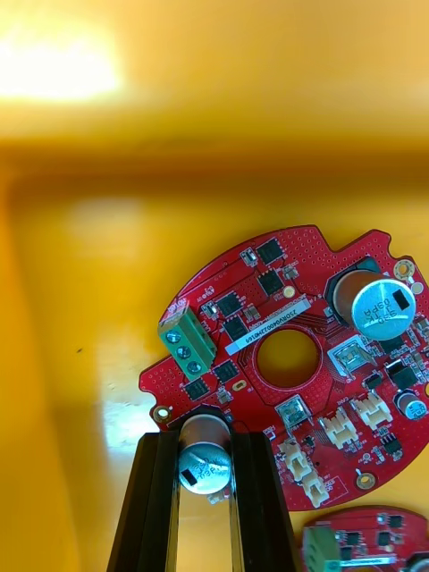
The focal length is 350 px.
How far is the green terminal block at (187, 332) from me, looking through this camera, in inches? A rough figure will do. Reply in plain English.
From the lens, the green terminal block at (187, 332) is about 4 inches away.
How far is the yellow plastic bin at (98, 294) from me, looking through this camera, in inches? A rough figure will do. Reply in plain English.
From the lens, the yellow plastic bin at (98, 294) is about 4 inches away.
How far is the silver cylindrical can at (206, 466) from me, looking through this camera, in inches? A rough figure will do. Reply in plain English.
From the lens, the silver cylindrical can at (206, 466) is about 4 inches away.
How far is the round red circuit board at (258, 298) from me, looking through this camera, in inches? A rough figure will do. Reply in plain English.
From the lens, the round red circuit board at (258, 298) is about 4 inches away.
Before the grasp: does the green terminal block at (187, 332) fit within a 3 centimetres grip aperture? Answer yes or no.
yes
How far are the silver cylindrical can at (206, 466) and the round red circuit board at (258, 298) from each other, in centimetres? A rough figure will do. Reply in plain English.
The silver cylindrical can at (206, 466) and the round red circuit board at (258, 298) sit about 5 centimetres from each other.
